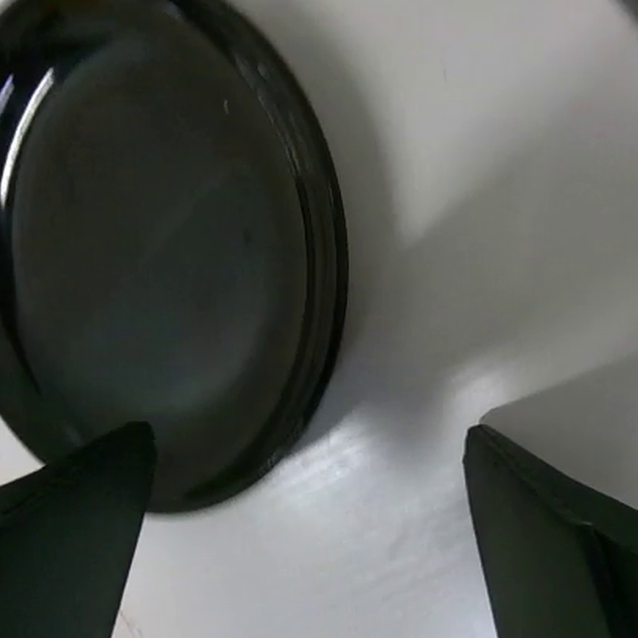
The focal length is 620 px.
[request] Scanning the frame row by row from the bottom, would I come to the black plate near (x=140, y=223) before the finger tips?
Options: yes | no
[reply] no
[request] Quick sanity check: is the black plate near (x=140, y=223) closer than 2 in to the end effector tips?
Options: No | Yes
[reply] No
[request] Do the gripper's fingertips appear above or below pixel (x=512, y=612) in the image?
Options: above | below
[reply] above
